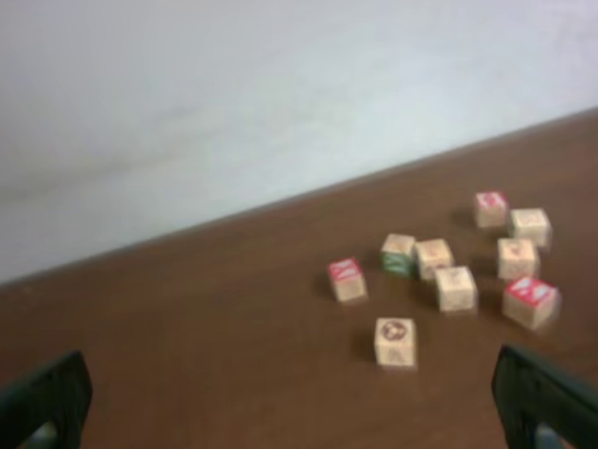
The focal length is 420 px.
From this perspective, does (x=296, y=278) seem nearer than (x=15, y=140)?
Yes

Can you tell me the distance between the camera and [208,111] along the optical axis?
556 mm

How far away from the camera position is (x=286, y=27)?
51.9cm

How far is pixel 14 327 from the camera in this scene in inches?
20.98

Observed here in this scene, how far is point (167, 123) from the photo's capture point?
554 millimetres

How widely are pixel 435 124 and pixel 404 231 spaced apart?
20.9 centimetres

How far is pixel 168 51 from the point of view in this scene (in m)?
0.509

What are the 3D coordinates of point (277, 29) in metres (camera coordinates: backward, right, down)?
(-0.518, -0.027, -0.244)

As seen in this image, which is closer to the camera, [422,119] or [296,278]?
[296,278]

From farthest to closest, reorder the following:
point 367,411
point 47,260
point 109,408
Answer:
point 47,260 → point 109,408 → point 367,411

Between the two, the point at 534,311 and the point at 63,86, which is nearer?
the point at 534,311

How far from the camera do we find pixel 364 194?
0.611 metres

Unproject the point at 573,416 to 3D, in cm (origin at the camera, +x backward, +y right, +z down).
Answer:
(-6.9, 4.6, 3.2)

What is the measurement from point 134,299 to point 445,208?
1.371 ft

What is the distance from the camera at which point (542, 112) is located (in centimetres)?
65.5

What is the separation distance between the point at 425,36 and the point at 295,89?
0.190 meters

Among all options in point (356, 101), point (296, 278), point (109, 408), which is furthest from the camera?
point (356, 101)

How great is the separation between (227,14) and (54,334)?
44.6 cm

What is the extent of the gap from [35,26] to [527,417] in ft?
1.927

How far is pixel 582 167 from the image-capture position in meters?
0.547

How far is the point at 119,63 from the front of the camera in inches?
19.90

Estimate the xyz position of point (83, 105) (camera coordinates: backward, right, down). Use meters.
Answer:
(-0.522, -0.275, -0.152)

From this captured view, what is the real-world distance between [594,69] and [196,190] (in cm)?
63.2
